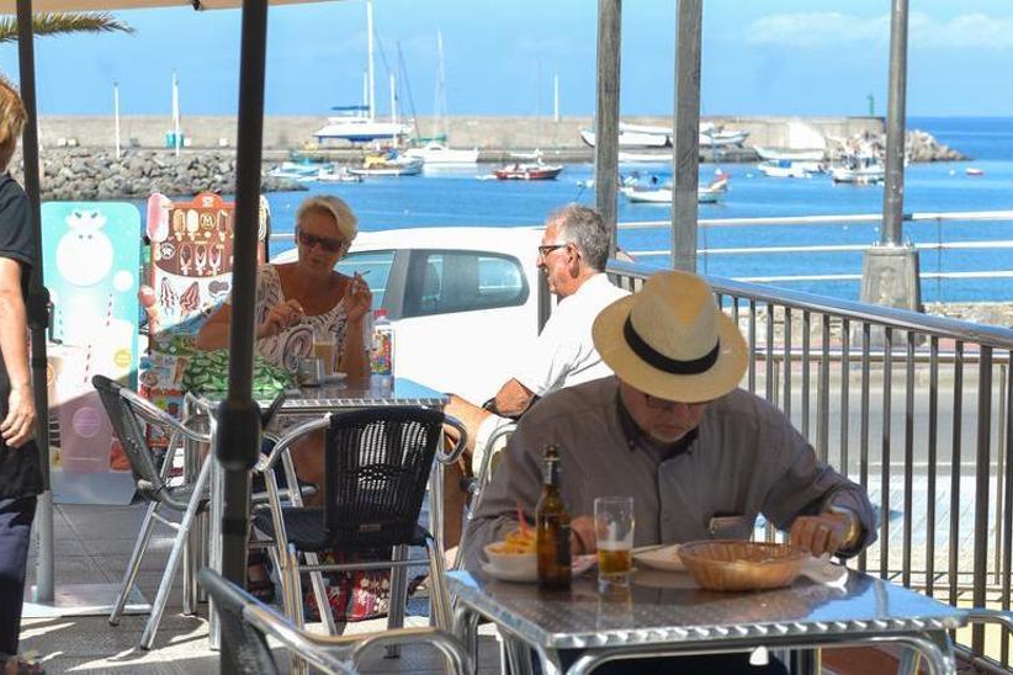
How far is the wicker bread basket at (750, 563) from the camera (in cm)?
368.6
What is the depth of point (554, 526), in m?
3.742
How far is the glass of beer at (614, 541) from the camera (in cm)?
369.3
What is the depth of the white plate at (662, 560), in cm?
388.3
